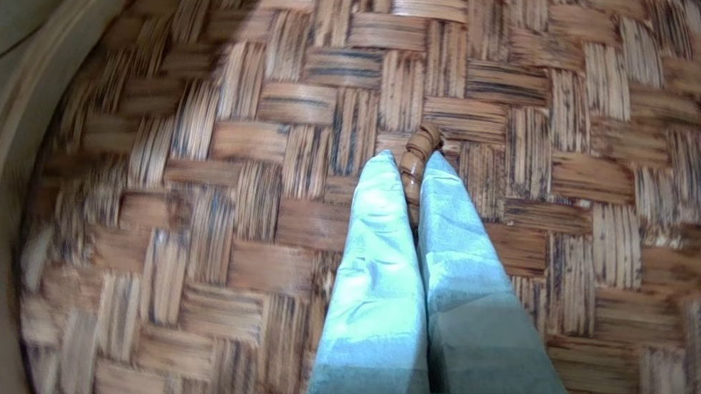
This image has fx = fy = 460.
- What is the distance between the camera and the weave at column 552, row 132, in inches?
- That's 6.0 inches.
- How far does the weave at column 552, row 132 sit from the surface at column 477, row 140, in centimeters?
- Close to 2.6 centimeters.
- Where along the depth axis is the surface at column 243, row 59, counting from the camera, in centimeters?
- 16.9 centimeters or so.
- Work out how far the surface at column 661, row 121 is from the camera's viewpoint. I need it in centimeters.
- About 15.2 centimeters from the camera.
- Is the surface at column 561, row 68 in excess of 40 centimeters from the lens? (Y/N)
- N
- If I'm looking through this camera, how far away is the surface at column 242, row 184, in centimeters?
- The camera is 15.7 centimeters from the surface at column 242, row 184.
